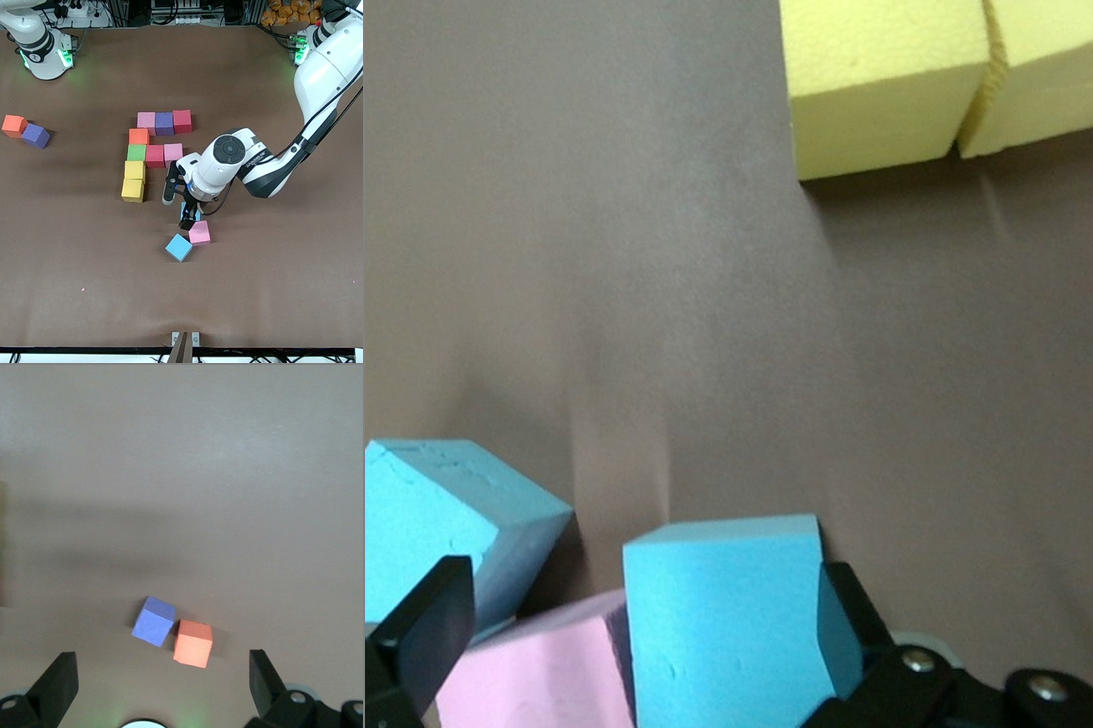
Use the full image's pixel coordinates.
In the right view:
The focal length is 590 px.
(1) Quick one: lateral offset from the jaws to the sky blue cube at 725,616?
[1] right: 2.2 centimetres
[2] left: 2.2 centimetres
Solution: 1
